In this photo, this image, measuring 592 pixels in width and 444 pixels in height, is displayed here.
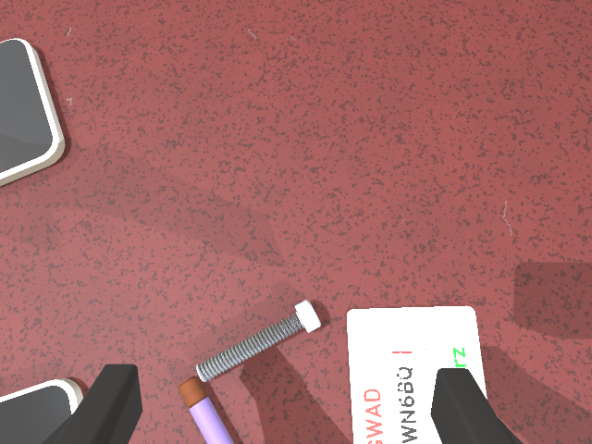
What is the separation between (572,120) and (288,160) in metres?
0.136

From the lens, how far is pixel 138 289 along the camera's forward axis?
18.5cm

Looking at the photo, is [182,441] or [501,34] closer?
[182,441]

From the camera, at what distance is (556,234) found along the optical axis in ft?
0.597

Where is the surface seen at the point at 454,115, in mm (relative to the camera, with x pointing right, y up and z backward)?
(77, 52, -199)

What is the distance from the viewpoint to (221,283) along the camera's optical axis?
184 millimetres

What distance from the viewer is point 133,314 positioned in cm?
18.2

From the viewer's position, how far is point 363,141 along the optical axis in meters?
0.198

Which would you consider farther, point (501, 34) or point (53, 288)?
point (501, 34)

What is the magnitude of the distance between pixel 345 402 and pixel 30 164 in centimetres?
18.0

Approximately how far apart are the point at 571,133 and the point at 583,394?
11.5 cm

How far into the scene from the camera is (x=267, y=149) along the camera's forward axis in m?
0.200

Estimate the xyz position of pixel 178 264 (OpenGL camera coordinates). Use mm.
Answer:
(-53, -19, -187)

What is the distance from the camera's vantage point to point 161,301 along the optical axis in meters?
0.183

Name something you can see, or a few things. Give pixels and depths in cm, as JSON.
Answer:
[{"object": "bolt", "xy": [259, 341], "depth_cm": 16.8}, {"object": "card", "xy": [405, 368], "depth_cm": 17.0}]

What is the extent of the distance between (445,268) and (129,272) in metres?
0.141

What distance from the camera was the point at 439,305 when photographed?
0.176 m
